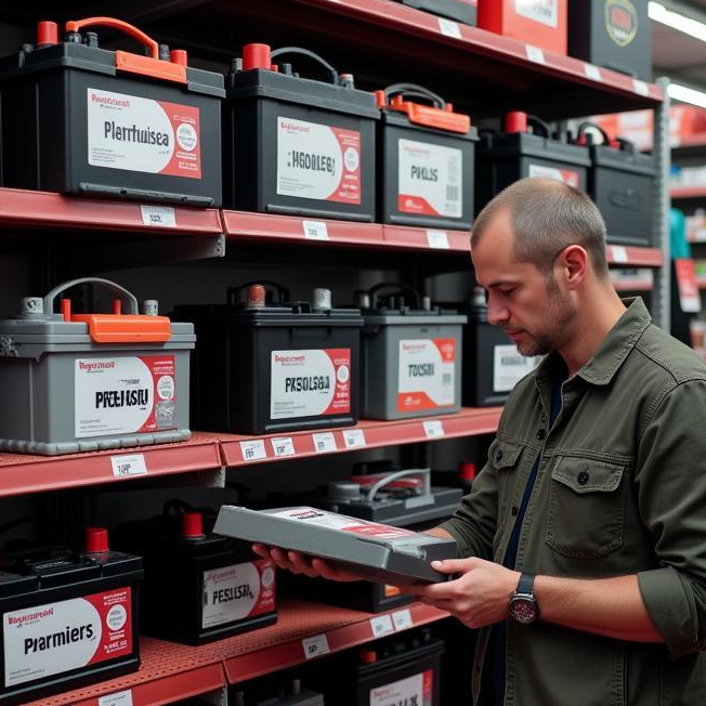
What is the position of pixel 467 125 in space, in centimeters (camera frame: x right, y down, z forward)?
(33, -66, 313)

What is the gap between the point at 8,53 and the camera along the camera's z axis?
2.81 m

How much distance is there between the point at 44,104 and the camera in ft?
7.08

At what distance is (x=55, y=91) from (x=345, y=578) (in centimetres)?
109

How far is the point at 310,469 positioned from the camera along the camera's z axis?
3.56 m

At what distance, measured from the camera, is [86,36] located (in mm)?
2319

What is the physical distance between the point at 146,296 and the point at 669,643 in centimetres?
186

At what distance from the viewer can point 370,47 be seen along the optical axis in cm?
323

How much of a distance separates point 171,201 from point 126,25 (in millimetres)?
368

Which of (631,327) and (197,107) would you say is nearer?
(631,327)

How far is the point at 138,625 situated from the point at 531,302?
1116mm

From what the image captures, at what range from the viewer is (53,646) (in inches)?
85.0

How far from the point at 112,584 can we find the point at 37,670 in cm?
23

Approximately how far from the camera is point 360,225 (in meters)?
2.77

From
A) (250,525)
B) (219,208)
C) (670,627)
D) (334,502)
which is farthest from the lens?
(334,502)

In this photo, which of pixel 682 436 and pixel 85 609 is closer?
pixel 682 436

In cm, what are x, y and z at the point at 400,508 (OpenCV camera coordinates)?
(13, 42, 291)

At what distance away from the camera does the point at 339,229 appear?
270cm

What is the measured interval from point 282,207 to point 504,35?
3.61 feet

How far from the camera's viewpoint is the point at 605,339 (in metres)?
1.85

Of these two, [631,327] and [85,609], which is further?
[85,609]

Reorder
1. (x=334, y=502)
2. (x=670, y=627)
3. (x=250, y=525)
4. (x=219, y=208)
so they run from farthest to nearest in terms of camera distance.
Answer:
(x=334, y=502)
(x=219, y=208)
(x=250, y=525)
(x=670, y=627)

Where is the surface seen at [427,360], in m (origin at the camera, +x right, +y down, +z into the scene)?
(0.21, 0.02, 3.10)
